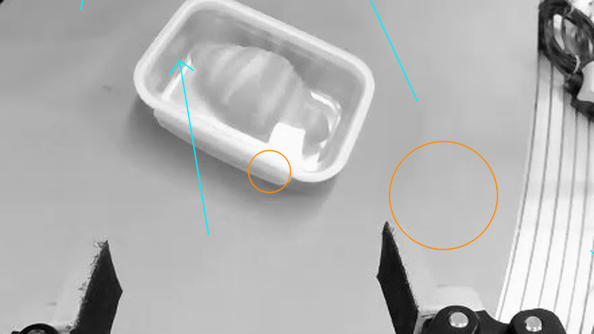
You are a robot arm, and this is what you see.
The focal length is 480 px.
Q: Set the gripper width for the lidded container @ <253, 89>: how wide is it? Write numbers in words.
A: Two hundred four millimetres.
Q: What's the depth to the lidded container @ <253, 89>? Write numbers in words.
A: Four hundred seventy-four millimetres.
